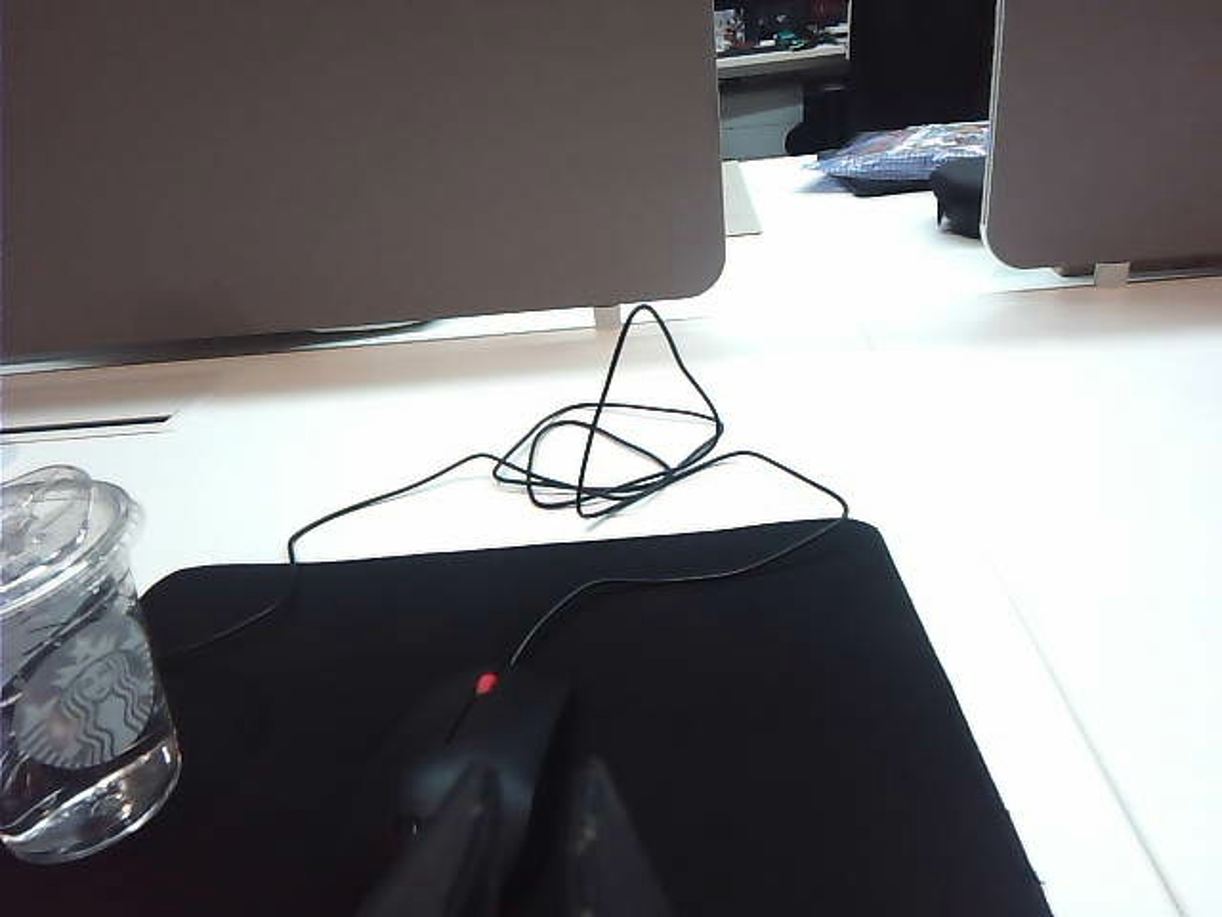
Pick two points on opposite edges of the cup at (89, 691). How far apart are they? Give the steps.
Actual size ≈ 12.4 cm
Endpoints: (89, 478), (89, 853)
Apparent size = 853 - 478 = 375 px
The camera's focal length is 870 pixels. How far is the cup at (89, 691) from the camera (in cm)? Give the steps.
Distance = focal length * actual size / apparent size = 870 * 12.4 / 375 = 28.8 cm
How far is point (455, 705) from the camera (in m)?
0.303
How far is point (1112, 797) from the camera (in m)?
0.277
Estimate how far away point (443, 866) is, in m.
0.079
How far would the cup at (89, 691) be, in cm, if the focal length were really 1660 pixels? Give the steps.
Distance = focal length * actual size / apparent size = 1660 * 12.4 / 375 = 54.9 cm
